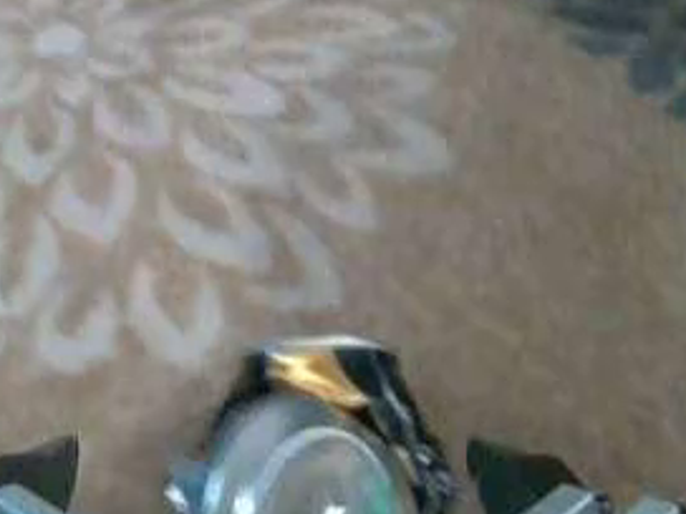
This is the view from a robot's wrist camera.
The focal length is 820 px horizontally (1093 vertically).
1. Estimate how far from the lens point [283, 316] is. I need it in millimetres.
around 330 mm
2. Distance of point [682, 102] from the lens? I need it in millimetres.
around 447 mm
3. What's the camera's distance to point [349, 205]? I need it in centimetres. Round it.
around 38 cm
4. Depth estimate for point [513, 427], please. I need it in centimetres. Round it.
around 31 cm
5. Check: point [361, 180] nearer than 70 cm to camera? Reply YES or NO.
YES
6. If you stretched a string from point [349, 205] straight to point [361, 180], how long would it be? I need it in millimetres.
around 18 mm
